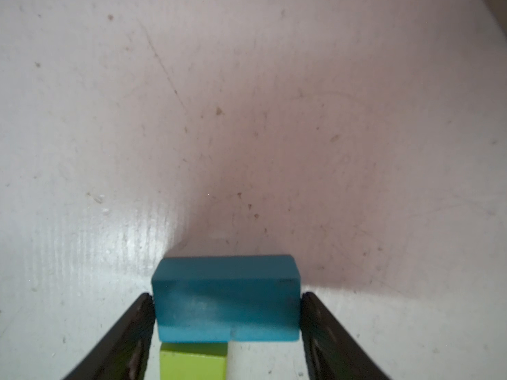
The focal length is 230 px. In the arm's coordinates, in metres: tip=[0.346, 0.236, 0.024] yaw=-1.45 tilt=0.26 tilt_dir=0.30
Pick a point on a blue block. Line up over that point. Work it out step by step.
Blue block: at (221, 299)
Where the gripper would land: (232, 305)
Error right in the image ≈ -0.004 m
Error up in the image ≈ 0.006 m
Image right, in the arm's axes = (cos(yaw), sin(yaw)) = (cos(-1.45), sin(-1.45)) = (0.121, -0.993)
Image up, in the arm's axes = (-sin(yaw), cos(yaw)) = (0.993, 0.121)
Move = error right · image right + error up · image up = -0.004 · (0.121, -0.993) + 0.006 · (0.993, 0.121) = (0.005, 0.005) m
Goal = tip + move = (0.346, 0.236) + (0.005, 0.005) = (0.351, 0.241) m
Distance to move = √(0.005² + 0.005²) = 0.007 m
Lined up before moving (within 0.02 m)? 0.007 < 0.02, so yes
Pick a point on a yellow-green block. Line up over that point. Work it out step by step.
Yellow-green block: at (189, 360)
Where the gripper would land: (232, 305)
Error right in the image ≈ -0.018 m
Error up in the image ≈ -0.026 m
Image right, in the arm's axes = (cos(yaw), sin(yaw)) = (cos(-1.45), sin(-1.45)) = (0.121, -0.993)
Image up, in the arm's axes = (-sin(yaw), cos(yaw)) = (0.993, 0.121)
Move = error right · image right + error up · image up = -0.018 · (0.121, -0.993) + (-0.026) · (0.993, 0.121) = (-0.028, 0.015) m
Goal = tip + move = (0.346, 0.236) + (-0.028, 0.015) = (0.318, 0.251) m
Distance to move = √((-0.028)² + 0.015²) = 0.032 m
Lined up before moving (within 0.02 m)? 0.032 ≥ 0.02, so no
